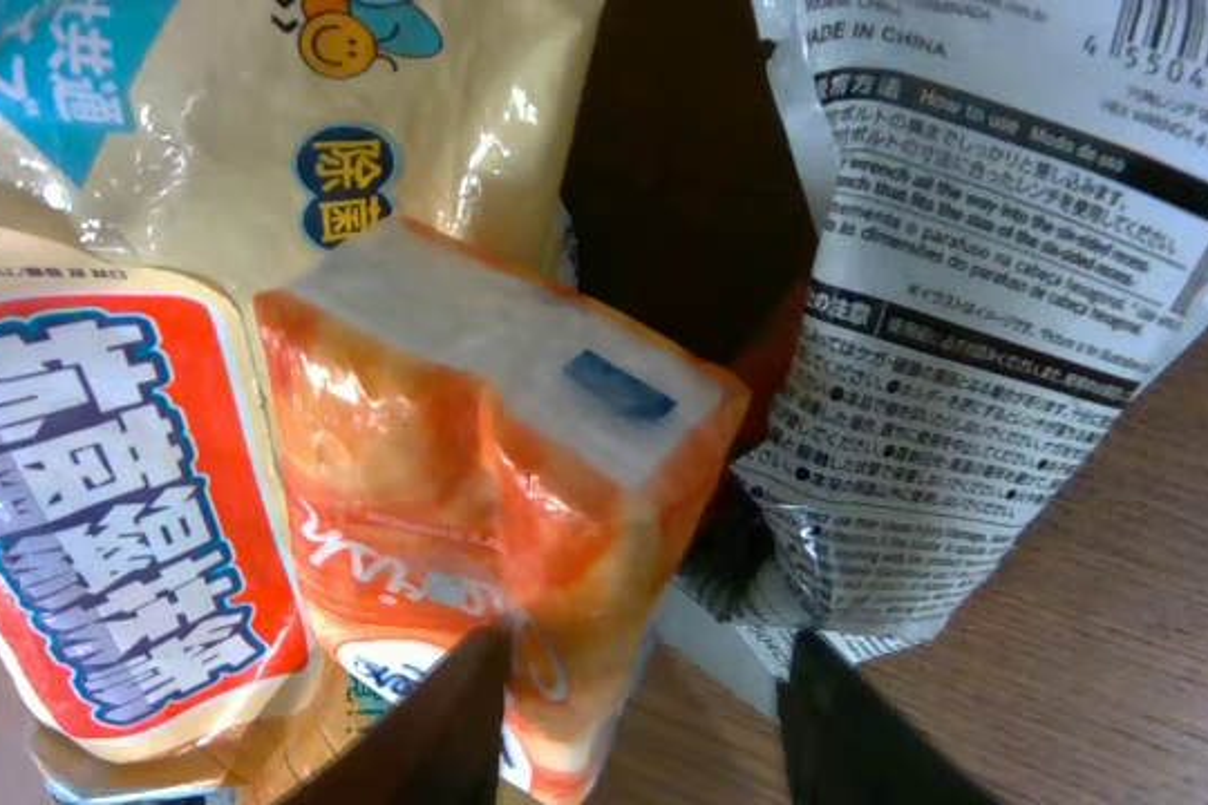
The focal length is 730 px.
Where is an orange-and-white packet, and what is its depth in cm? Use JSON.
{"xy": [504, 428], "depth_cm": 7.1}
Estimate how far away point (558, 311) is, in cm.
8.3
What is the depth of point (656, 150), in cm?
11.8
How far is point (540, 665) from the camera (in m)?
0.09
